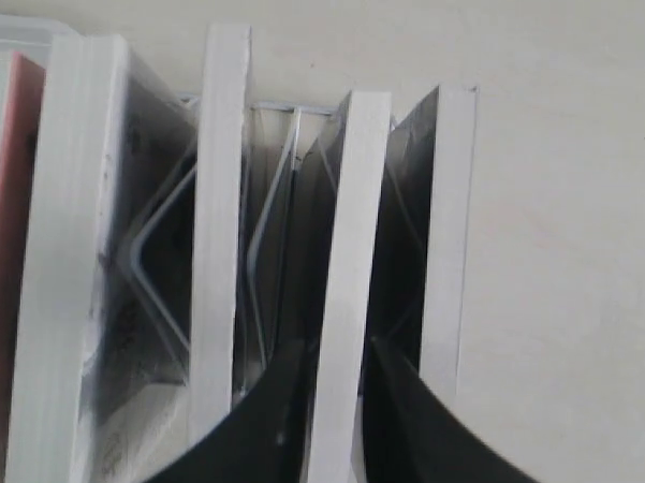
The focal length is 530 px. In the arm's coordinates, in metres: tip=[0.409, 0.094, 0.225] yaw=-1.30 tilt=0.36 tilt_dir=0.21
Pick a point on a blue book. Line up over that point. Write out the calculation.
Blue book: at (356, 215)
Spot straight below the gripper: (336, 352)
Gap right in the image ≈ 0.005 m
Gap up in the image ≈ 0.038 m
Image right, in the arm's axes = (cos(yaw), sin(yaw)) = (cos(-1.30), sin(-1.30)) = (0.267, -0.964)
Image up, in the arm's axes = (-sin(yaw), cos(yaw)) = (0.964, 0.267)
Move = gap right × image right + gap up × image up = 0.005 × (0.267, -0.964) + 0.038 × (0.964, 0.267) = (0.038, 0.005) m
Target = tip + move = (0.409, 0.094) + (0.038, 0.005) = (0.447, 0.099) m
Distance to move = √(0.038² + 0.005²) = 0.038 m
Already lined up (within 0.02 m)? 0.038 ≥ 0.02, so no
